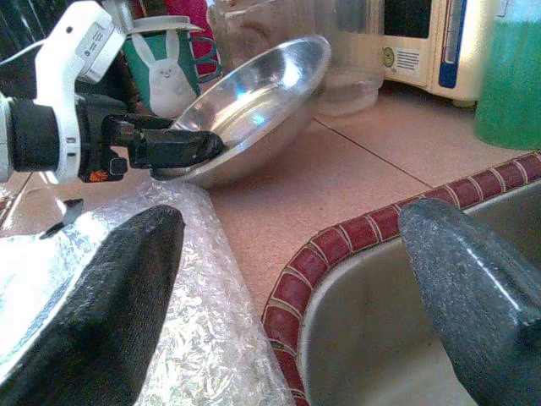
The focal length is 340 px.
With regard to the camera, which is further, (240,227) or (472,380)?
(240,227)

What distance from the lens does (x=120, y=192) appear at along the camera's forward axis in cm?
26.8

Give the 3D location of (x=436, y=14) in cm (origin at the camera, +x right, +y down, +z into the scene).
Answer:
(13.3, -14.5, 27.1)

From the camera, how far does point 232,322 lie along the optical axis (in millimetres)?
127

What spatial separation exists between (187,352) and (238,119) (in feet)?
0.768

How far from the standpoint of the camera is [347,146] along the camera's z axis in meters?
0.285

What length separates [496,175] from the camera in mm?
221

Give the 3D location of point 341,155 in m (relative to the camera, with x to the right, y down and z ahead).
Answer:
(0.057, -0.034, 0.273)

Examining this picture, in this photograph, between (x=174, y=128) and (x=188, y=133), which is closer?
(x=188, y=133)

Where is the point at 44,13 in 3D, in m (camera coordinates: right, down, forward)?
(-0.241, -0.197, 0.366)

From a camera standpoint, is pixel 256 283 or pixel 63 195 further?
pixel 63 195

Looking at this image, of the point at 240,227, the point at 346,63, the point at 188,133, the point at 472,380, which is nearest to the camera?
the point at 472,380

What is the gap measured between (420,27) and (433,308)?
283mm

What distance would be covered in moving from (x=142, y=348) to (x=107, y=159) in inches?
7.33

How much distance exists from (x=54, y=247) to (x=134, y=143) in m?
0.080

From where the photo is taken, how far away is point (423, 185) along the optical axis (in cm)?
22.1

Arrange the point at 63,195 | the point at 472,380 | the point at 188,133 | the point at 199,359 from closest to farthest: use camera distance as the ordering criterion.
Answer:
the point at 472,380
the point at 199,359
the point at 188,133
the point at 63,195

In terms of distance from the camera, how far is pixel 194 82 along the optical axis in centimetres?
41.9

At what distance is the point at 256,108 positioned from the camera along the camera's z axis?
1.023 feet

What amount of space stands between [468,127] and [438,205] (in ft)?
0.775

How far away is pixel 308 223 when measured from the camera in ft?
0.662

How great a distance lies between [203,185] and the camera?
0.757 ft

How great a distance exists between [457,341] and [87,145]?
0.224 m
